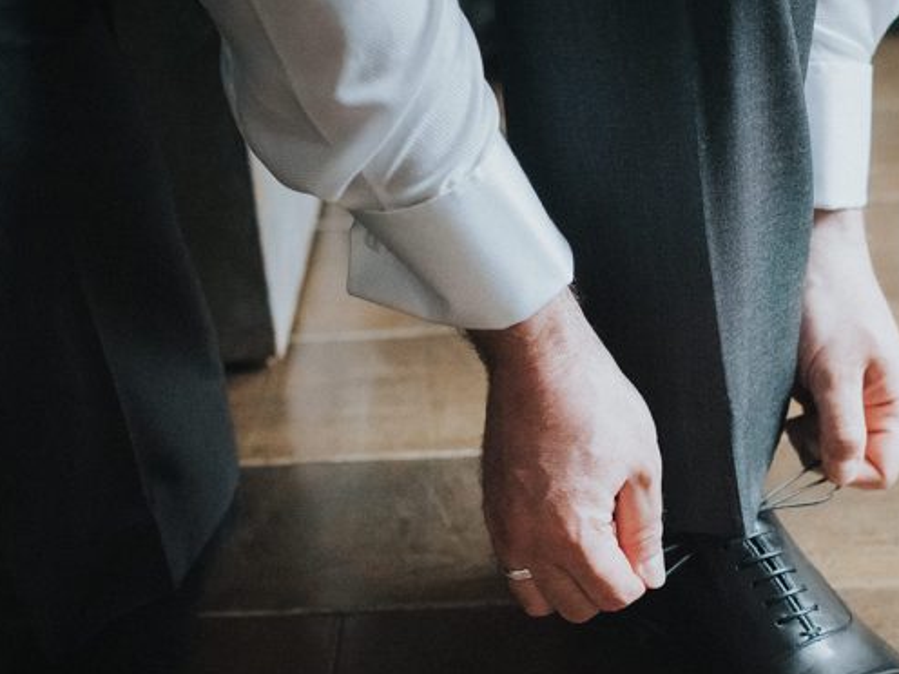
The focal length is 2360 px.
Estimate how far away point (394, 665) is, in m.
1.404
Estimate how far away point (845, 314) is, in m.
1.322
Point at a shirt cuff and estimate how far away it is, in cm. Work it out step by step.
Position in the image: (464, 250)
Opposite edges: (350, 269), (562, 236)
Apparent size = √((562 - 350)² + (269 - 236)²) = 215 px
Actual size ≈ 10.5 cm
Distance = focal length · actual size / apparent size = 2360 · 10.5 / 215 = 115.3 cm
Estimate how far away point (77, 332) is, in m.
1.261
